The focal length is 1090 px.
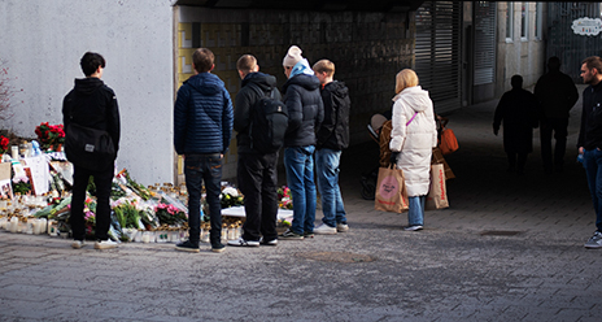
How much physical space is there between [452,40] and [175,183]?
16.5 metres

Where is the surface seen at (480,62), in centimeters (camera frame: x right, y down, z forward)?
(517, -282, 3141)

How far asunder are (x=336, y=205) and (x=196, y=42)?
378 centimetres

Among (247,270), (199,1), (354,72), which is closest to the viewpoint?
(247,270)

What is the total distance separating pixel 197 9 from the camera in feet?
45.5

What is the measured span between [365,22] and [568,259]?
1156 cm

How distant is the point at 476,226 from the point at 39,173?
4.96 metres

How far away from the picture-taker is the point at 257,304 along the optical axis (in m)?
7.65

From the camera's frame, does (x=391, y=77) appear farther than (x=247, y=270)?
Yes

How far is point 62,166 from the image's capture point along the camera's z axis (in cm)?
1275

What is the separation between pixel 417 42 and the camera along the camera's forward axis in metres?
25.6

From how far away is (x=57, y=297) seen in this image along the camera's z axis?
7691 mm

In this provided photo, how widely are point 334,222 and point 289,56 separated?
176cm

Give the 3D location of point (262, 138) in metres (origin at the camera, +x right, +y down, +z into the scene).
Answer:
(-0.34, -0.20, 9.67)

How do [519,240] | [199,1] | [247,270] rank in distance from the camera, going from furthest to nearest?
[199,1]
[519,240]
[247,270]

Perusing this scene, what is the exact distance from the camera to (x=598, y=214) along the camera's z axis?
10330mm

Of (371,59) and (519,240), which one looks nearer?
(519,240)

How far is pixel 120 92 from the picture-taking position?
44.4 feet

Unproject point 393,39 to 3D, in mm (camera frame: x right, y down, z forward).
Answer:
(1935, -2531, 22763)

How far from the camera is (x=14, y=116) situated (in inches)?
545

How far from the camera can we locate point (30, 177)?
1227 cm

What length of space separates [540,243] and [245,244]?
2.91 m

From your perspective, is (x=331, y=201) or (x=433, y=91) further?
(x=433, y=91)
